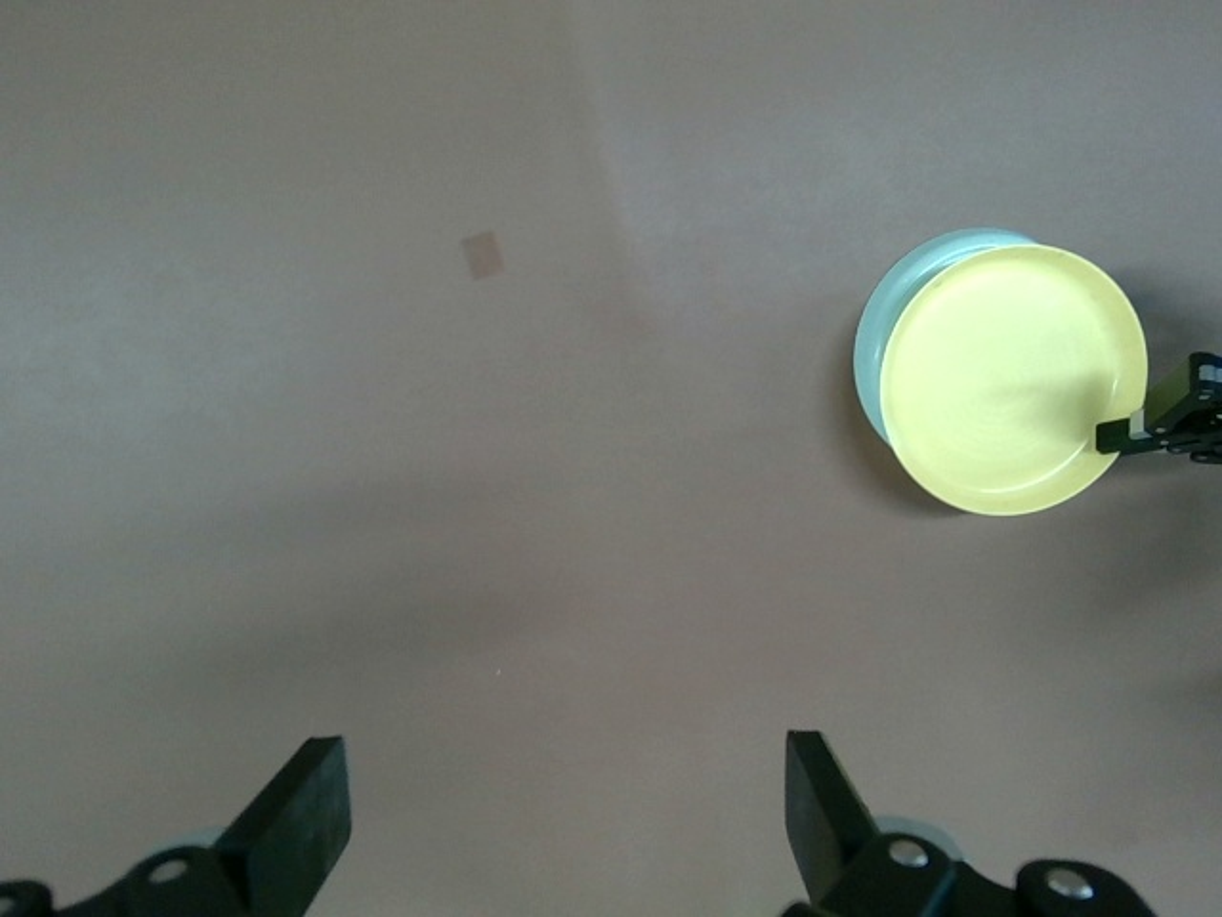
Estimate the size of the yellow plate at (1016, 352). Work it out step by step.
True size ≈ 19.2 cm
Edge pixels: (949, 503), (1073, 255)
Size in the image = √((1073 − 949)² + (503 − 255)²) = 277 px
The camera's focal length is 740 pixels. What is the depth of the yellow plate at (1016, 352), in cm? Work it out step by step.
Distance from the camera = focal length × true size ÷ size in the image = 740 × 19.2 ÷ 277 = 51.3 cm
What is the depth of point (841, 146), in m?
0.522
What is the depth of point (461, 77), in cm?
50.8
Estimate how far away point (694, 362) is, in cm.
54.7
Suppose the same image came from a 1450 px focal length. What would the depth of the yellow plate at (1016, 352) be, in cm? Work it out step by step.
Distance from the camera = focal length × true size ÷ size in the image = 1450 × 19.2 ÷ 277 = 100.5 cm
